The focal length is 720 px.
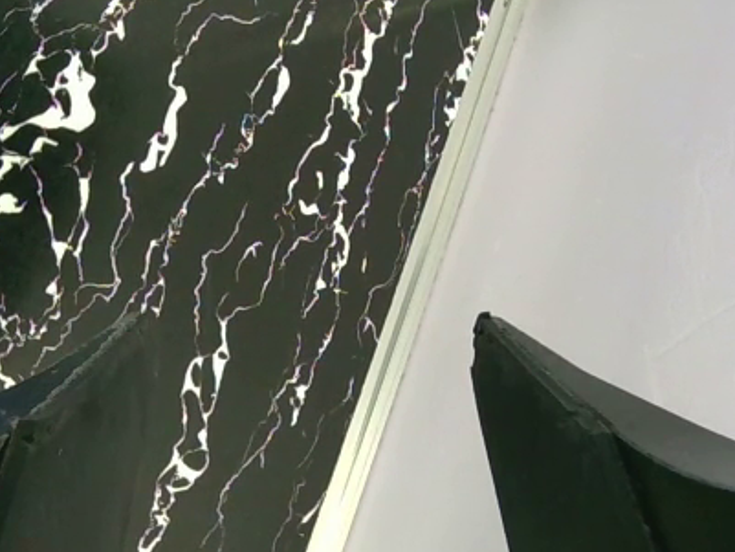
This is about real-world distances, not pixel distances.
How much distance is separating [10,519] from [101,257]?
0.307 meters

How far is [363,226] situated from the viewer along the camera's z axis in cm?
48.9

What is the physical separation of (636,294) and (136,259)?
0.323m

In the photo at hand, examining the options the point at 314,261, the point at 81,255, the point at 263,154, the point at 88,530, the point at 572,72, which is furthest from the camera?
the point at 572,72

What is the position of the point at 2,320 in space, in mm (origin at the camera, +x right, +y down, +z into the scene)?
(-176, 21, 336)

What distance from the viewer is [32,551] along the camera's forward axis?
85 millimetres

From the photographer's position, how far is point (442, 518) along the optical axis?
0.528m

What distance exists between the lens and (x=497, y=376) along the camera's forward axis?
13.2cm

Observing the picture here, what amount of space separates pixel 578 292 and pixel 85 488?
1.503ft

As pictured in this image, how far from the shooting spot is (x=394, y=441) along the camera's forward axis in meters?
0.572

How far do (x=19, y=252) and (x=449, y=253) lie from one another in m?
0.354

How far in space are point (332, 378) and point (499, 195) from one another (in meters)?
0.220

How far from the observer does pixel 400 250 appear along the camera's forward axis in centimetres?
51.7

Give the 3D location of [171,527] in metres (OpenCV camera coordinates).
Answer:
(-0.113, 0.144, 0.411)

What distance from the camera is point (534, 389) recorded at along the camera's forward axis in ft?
0.361

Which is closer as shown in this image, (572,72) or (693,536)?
(693,536)

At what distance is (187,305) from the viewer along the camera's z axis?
404 millimetres

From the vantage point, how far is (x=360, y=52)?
47.2 cm

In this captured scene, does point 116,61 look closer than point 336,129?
Yes

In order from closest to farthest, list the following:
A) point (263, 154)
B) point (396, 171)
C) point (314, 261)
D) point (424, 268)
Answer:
point (263, 154), point (314, 261), point (396, 171), point (424, 268)

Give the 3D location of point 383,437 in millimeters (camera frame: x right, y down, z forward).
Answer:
(12, 125, 569)

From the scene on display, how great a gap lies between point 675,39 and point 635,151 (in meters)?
0.092

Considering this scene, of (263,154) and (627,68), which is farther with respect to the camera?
(627,68)
